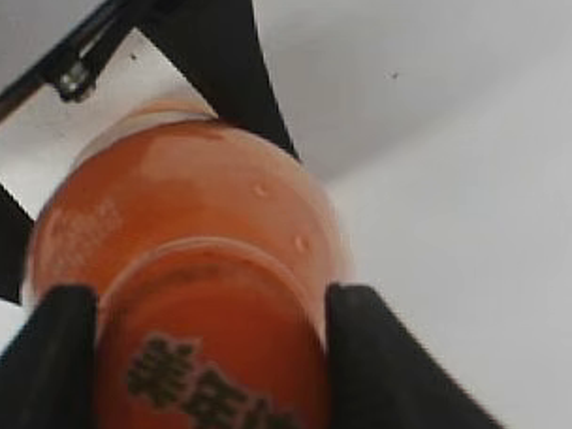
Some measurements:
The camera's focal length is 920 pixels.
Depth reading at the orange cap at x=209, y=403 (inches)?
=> Maybe 4.3 inches.
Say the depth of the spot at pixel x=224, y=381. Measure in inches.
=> Depth: 4.3 inches.
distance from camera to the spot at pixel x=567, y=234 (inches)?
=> That's 15.0 inches.
